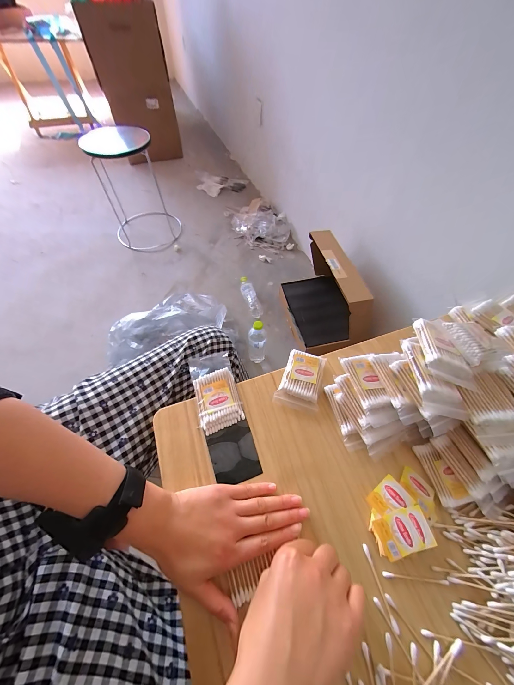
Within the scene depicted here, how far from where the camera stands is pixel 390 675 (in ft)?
0.760

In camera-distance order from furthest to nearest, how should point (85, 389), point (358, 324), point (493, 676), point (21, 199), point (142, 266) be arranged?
1. point (21, 199)
2. point (142, 266)
3. point (358, 324)
4. point (85, 389)
5. point (493, 676)

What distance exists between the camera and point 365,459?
32.1cm

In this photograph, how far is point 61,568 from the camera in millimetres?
260

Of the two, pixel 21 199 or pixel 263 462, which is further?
pixel 21 199

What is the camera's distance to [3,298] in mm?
1216

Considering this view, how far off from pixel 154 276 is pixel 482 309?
50.09 inches

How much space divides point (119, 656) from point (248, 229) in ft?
4.852

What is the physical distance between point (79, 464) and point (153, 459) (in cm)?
19.7

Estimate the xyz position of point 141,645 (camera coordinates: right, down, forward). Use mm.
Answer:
(-119, 313, 251)

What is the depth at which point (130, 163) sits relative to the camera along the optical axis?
5.680 feet

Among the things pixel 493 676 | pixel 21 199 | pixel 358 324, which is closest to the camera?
pixel 493 676

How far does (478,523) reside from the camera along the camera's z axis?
0.286 m

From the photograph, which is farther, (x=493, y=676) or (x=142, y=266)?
(x=142, y=266)

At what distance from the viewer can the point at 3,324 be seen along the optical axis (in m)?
1.124

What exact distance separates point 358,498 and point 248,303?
0.894 meters

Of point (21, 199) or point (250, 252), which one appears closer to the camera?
point (250, 252)

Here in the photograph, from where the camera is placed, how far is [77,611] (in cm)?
24.6

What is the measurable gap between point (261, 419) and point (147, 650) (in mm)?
262

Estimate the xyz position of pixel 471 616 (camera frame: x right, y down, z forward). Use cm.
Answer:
(22.2, 28.4, 25.2)

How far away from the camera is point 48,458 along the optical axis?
21.3 centimetres

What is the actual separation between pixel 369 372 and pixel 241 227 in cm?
129.1

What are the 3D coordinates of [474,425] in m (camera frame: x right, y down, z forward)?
(0.245, 0.094, 0.274)
